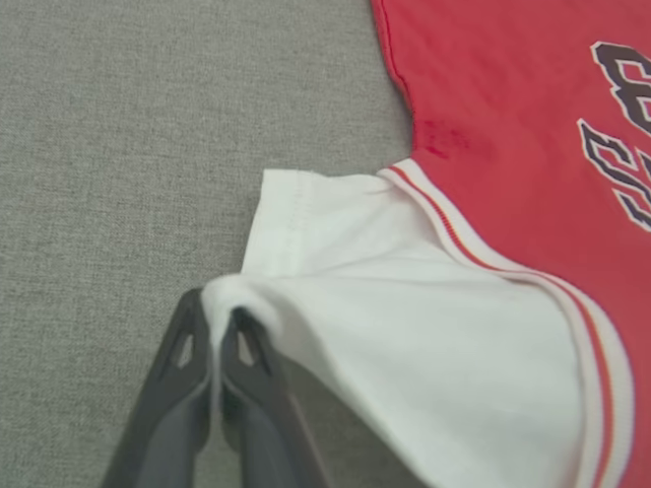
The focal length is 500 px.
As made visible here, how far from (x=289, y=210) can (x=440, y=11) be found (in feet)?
0.601

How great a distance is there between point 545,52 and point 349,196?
17.6 centimetres

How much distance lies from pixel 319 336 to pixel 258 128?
0.119 m

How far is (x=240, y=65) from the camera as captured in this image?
0.747 ft

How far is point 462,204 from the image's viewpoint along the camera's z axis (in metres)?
0.211

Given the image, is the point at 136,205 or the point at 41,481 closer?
the point at 41,481

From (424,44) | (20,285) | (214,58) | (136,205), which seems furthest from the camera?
(424,44)

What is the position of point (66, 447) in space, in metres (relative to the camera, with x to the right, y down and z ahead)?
(-0.072, 0.059, 0.125)

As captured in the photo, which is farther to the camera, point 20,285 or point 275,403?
point 20,285

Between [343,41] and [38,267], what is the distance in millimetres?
187

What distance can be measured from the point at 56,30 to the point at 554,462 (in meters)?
0.247

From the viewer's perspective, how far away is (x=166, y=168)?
0.598 ft

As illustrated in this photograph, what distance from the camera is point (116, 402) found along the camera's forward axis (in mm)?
135

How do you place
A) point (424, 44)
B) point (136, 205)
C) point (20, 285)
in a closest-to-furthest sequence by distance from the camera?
point (20, 285), point (136, 205), point (424, 44)

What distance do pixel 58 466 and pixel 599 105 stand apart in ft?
0.962

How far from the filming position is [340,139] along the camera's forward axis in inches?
8.58

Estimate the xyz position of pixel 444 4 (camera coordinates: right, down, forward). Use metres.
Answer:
(0.064, -0.135, 0.310)

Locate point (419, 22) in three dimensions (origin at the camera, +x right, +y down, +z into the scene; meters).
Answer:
(0.048, -0.117, 0.288)

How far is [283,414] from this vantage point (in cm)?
7.2

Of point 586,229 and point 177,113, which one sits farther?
point 586,229

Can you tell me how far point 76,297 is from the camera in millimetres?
146

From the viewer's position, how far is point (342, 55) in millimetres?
253

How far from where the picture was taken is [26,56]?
195mm
